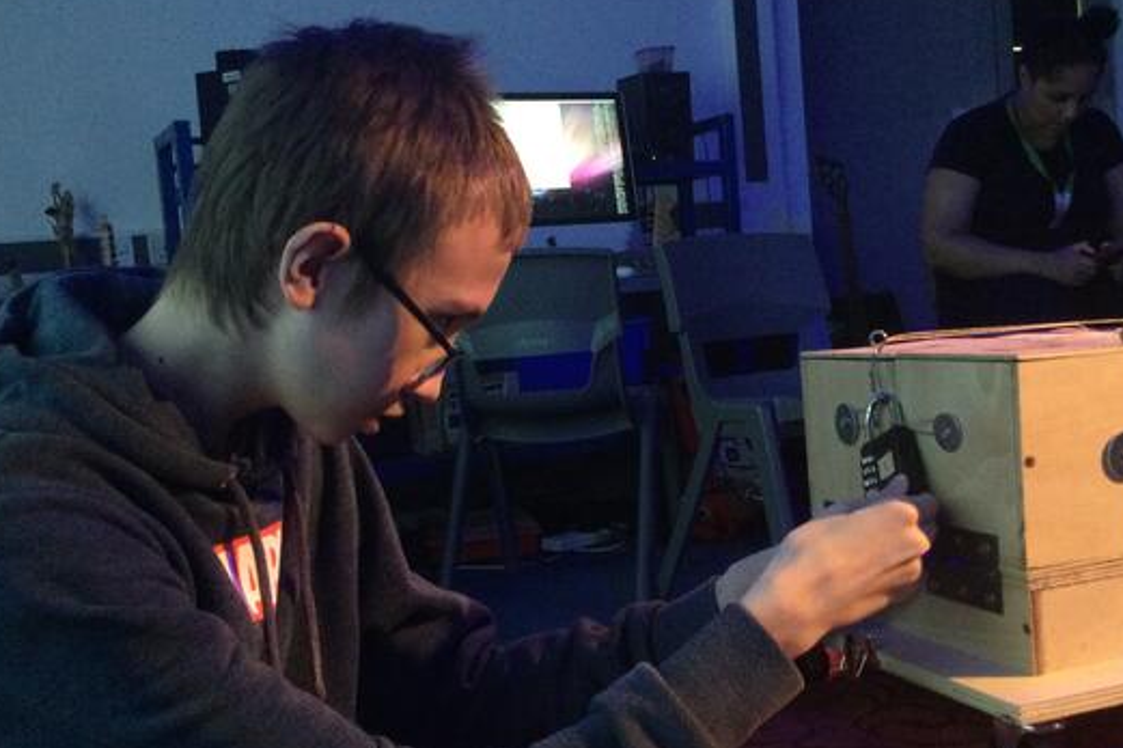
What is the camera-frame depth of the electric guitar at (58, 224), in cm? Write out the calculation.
Opposite edges: (63, 185), (62, 264)
Physical size across the view ≈ 23.5 cm
Size in the image = √((63 − 62)² + (264 − 185)²) = 79 px
Focal length ≈ 1260 px
Depth = focal length × physical size ÷ size in the image = 1260 × 23.5 ÷ 79 = 374.8 cm
